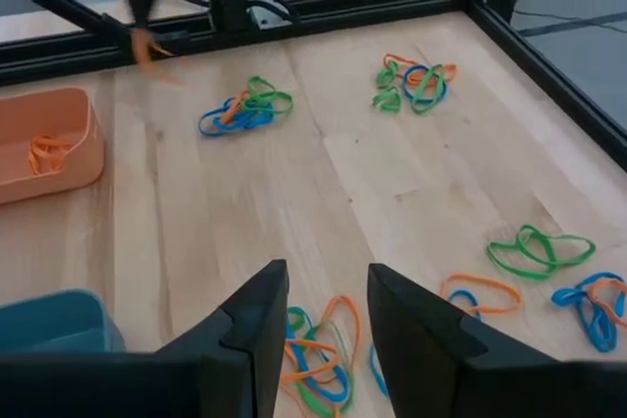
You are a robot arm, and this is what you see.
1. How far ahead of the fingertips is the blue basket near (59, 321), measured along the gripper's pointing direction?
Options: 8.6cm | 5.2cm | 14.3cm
14.3cm
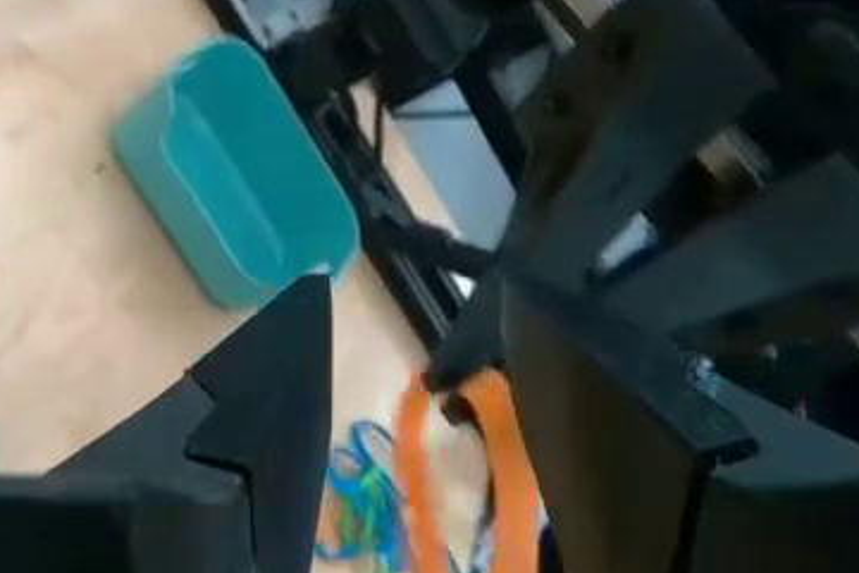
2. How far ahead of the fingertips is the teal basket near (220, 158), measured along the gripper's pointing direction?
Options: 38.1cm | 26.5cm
38.1cm
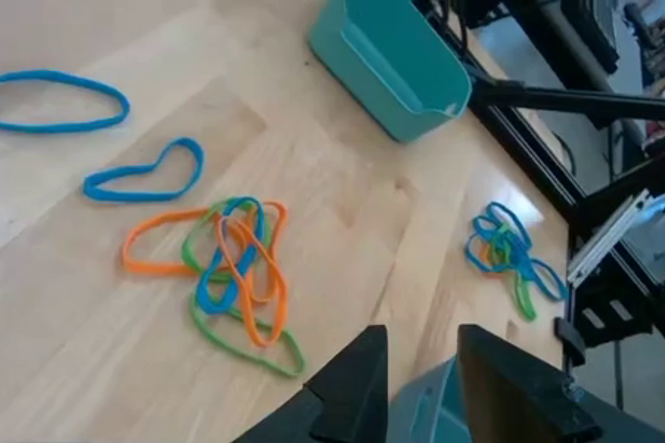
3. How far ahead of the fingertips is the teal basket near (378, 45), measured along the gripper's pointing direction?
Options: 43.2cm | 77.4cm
43.2cm
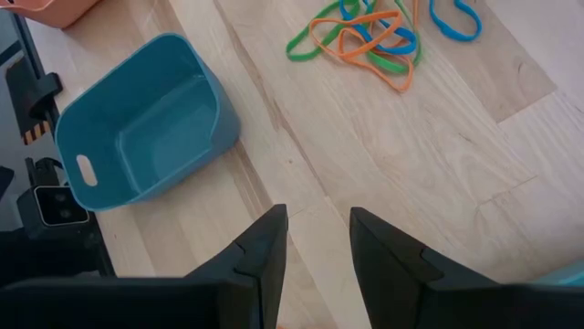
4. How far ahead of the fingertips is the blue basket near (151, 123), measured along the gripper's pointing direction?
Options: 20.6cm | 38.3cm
20.6cm
